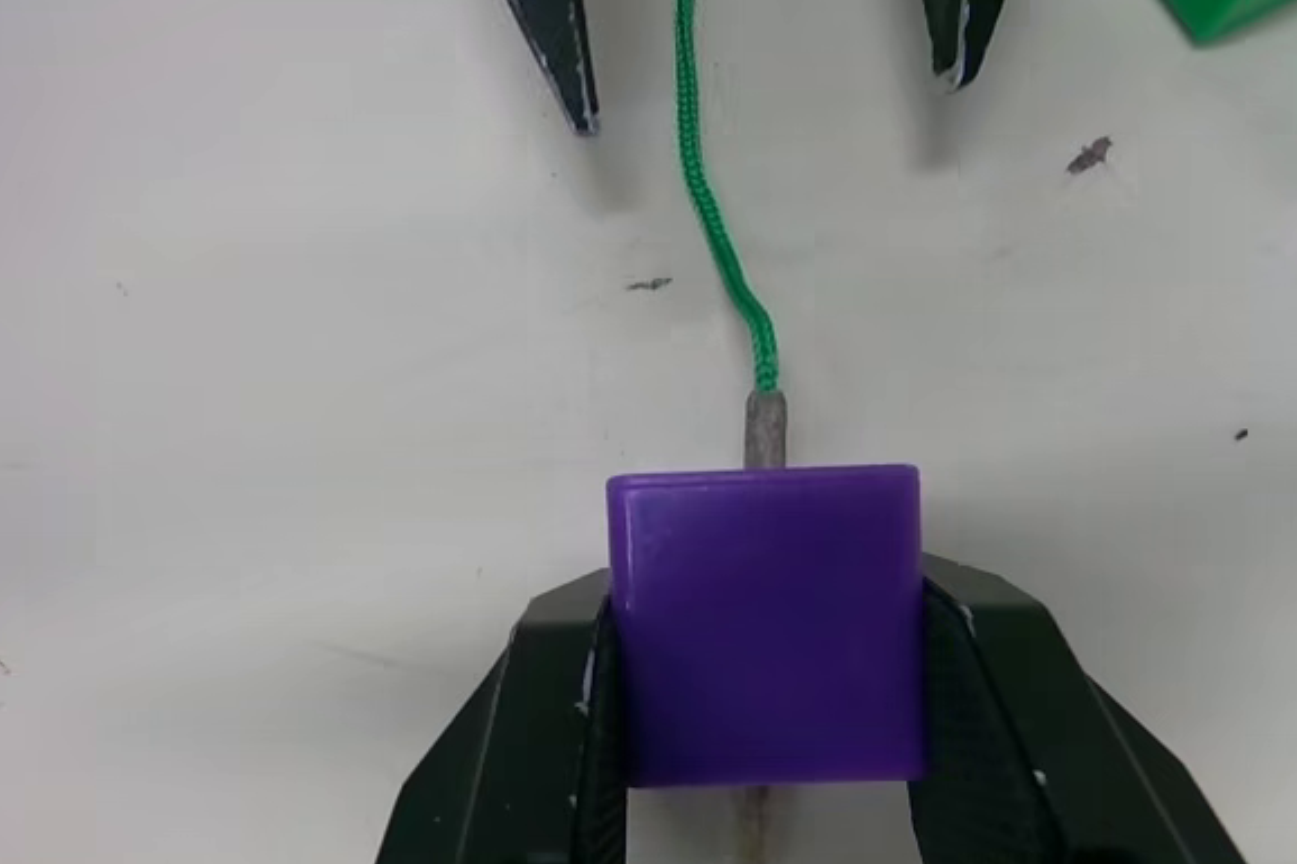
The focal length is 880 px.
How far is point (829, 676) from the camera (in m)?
0.079
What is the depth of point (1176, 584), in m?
0.106
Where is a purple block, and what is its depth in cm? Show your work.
Pixel: (770, 627)
Opposite edges: (762, 469), (773, 781)
Span in pixels = √((773 − 762)² + (781 − 469)²) = 312 px
True span ≈ 2.8 cm
Distance from the camera = focal length × true span / span in pixels = 880 × 2.8 / 312 = 7.9 cm
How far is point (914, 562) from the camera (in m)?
0.080
